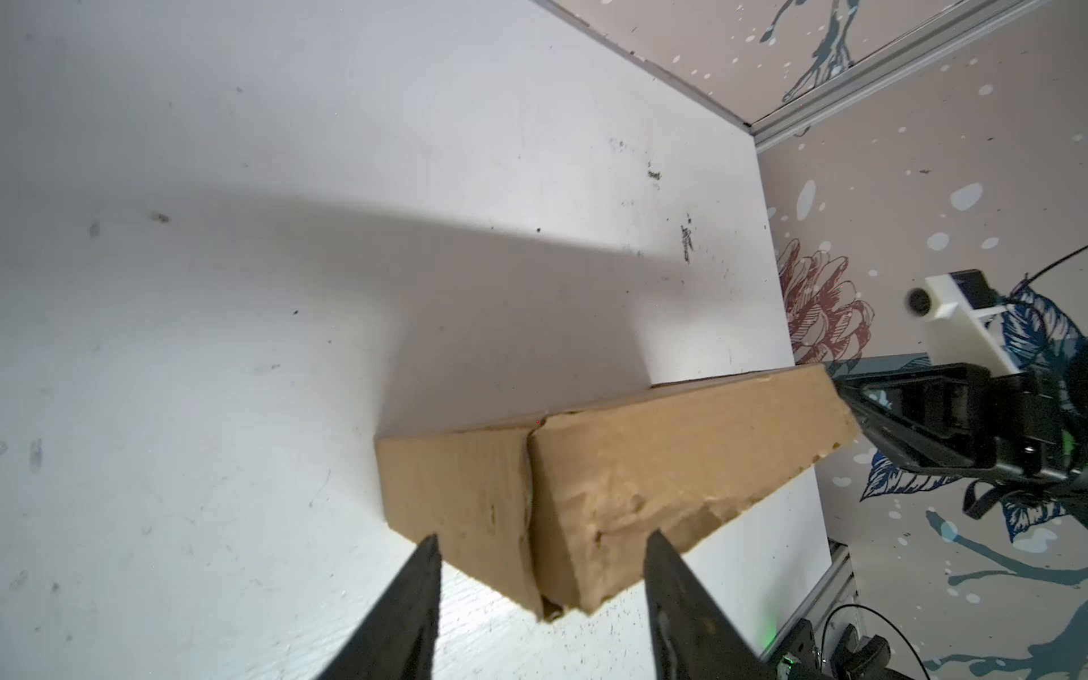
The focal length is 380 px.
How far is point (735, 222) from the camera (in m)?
0.61
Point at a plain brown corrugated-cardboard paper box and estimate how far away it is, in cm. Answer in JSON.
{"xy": [545, 494], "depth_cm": 11.6}
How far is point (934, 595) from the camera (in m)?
0.59
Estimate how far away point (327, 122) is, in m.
0.25
